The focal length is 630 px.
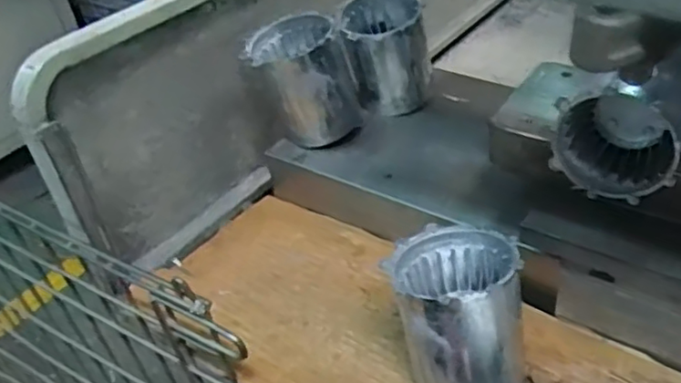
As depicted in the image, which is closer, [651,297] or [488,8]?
[651,297]

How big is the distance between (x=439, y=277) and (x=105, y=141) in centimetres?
32.6

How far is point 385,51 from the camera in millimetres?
653

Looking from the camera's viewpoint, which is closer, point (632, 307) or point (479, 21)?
point (632, 307)

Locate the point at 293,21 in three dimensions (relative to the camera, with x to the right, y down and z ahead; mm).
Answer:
(-48, -176, 664)

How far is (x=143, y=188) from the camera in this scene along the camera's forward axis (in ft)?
2.13

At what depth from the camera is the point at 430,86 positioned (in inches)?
27.80

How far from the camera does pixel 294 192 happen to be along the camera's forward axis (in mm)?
715

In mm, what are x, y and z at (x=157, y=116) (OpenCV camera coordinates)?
(-177, -73, 631)

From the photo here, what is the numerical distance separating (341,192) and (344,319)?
15.5 centimetres

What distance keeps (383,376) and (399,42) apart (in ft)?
1.09

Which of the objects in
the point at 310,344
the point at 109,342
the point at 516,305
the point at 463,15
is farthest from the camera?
the point at 463,15

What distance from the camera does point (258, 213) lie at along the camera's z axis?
0.71 meters

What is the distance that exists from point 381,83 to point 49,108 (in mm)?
328

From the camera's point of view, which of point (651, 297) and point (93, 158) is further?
point (93, 158)

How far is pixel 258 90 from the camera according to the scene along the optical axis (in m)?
0.71

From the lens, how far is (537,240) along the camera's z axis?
0.50m

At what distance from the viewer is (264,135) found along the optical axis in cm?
75.7

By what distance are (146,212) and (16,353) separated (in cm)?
80.5

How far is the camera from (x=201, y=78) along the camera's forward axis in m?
0.65

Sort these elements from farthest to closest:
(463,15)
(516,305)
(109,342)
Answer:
(463,15) > (109,342) > (516,305)

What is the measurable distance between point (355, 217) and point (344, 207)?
1.6 centimetres

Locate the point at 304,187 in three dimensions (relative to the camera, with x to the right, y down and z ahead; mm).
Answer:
(-39, -4, 703)
